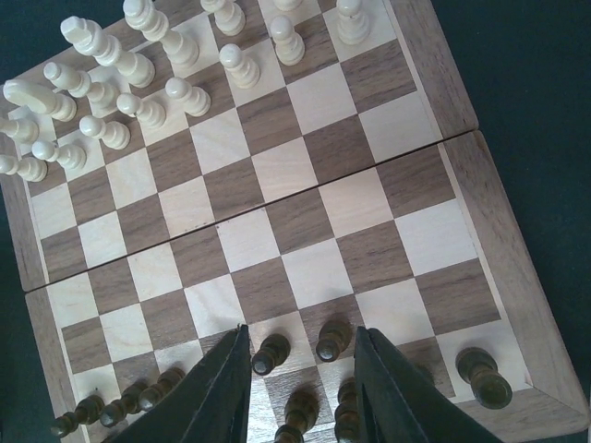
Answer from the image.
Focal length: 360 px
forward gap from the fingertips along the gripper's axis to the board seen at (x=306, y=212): 10.2 cm.
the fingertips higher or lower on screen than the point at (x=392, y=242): Lower.
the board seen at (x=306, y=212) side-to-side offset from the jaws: 0.3 cm right.
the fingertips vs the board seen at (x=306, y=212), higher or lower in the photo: Lower.
